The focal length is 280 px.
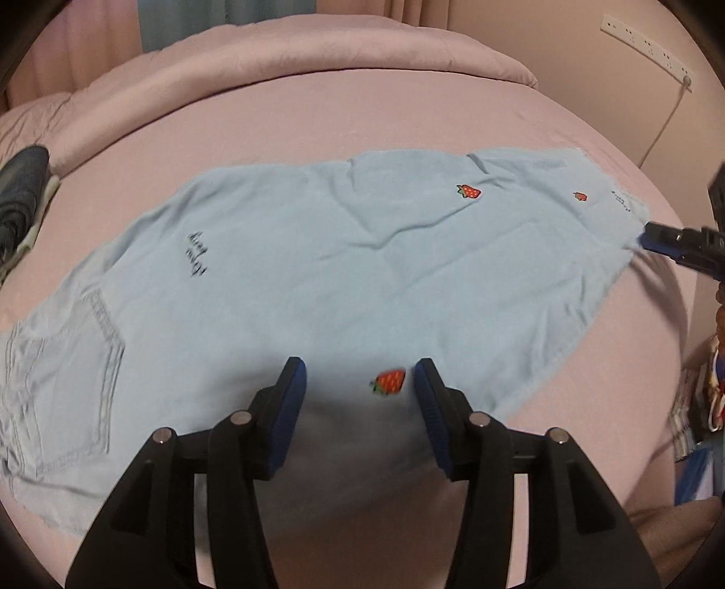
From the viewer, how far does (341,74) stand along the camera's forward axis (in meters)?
0.396

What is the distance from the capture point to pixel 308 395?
120 millimetres

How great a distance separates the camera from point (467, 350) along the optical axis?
136 millimetres

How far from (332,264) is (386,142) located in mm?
170

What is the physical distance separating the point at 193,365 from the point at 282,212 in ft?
0.369

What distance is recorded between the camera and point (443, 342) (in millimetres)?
138

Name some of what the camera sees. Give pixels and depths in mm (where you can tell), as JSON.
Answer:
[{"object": "wall socket strip", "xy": [643, 38]}, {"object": "pink bed sheet", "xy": [408, 118], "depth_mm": 291}, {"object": "dark folded garment", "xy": [17, 199]}, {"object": "rolled pink duvet", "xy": [281, 59]}]

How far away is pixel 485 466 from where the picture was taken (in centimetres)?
5.7

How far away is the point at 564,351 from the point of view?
140mm

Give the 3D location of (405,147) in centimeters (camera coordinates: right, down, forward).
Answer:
(4.1, -14.6, 24.7)

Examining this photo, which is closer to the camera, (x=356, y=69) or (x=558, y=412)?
(x=558, y=412)

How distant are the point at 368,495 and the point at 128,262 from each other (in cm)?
21.6

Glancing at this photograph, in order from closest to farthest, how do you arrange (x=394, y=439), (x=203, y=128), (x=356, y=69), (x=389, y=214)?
(x=394, y=439) < (x=389, y=214) < (x=203, y=128) < (x=356, y=69)

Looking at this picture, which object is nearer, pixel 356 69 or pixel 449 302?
pixel 449 302

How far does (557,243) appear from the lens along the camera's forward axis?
18.6 centimetres

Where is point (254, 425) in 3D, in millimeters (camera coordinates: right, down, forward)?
(-33, 39, 72)

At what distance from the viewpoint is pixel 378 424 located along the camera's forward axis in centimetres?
11.6

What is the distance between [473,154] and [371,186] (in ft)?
0.426
